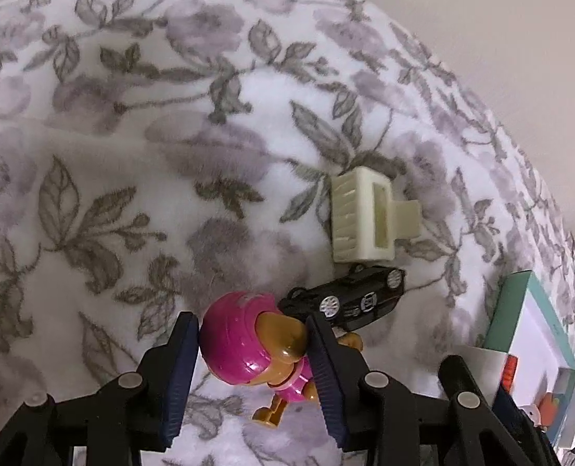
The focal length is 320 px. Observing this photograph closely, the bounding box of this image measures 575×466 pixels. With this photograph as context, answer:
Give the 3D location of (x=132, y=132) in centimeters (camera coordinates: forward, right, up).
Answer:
(16.4, -8.9, 6.0)

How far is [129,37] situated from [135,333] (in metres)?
0.20

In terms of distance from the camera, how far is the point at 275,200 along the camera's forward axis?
0.605 feet

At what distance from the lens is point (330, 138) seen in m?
0.21

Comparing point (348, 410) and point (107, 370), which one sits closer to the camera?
point (348, 410)

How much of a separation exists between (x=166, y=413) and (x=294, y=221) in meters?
0.14

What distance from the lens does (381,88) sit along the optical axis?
0.814 feet

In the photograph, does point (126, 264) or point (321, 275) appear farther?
point (321, 275)

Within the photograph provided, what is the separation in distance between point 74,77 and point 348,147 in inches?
7.59

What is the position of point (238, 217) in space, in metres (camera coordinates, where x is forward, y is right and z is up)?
(0.175, -0.027, 0.008)

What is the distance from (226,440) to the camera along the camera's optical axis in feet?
0.47

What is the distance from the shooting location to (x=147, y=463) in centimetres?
12.4

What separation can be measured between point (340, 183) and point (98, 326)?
15.5 centimetres

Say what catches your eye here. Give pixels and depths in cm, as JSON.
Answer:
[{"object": "pink-and-tan toy pup", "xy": [258, 352], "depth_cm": 10.4}, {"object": "cream plastic clip", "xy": [364, 217], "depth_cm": 16.9}, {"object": "floral blanket", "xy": [41, 141], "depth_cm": 13.5}, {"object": "black toy car", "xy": [354, 297], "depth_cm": 15.6}]

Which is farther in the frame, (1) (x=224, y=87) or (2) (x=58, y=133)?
(1) (x=224, y=87)

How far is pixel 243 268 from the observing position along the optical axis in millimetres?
170

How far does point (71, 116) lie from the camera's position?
15.3 cm

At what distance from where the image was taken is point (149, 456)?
0.13 metres
